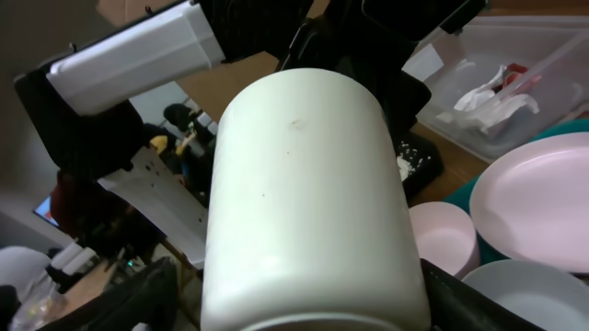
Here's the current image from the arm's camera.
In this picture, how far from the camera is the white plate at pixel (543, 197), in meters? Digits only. 0.352
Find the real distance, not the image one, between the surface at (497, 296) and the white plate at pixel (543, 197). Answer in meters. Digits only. 0.141
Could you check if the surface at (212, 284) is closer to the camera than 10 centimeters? yes
